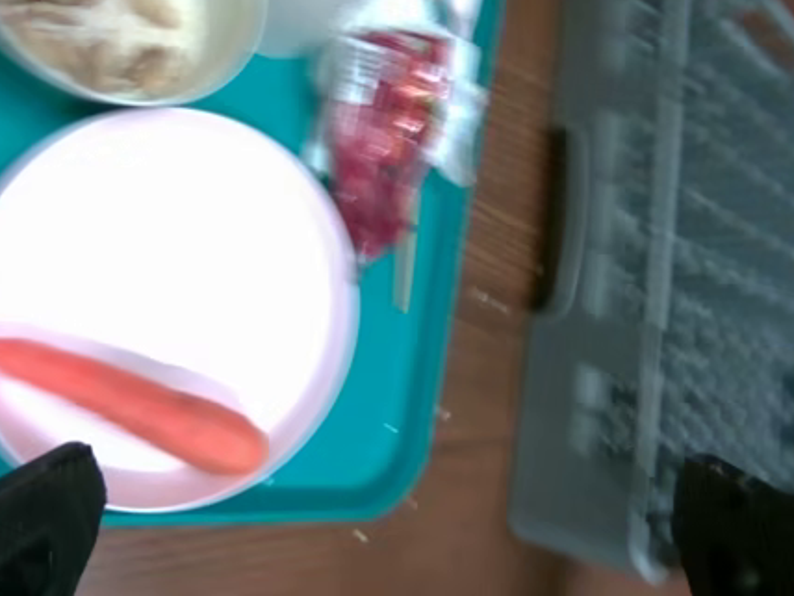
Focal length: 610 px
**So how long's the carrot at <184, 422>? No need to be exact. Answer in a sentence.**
At its longest, the carrot at <184, 422> measures roughly 5 in.

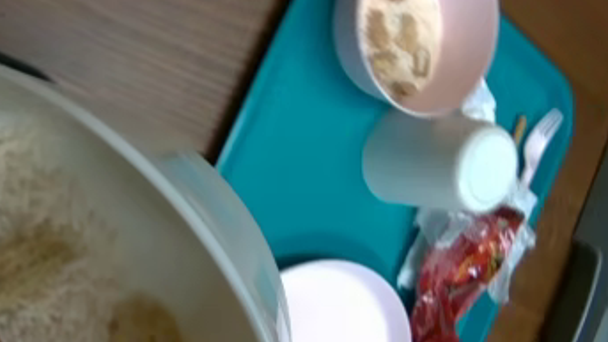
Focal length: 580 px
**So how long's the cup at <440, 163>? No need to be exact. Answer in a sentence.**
At its longest, the cup at <440, 163> measures roughly 4 in.

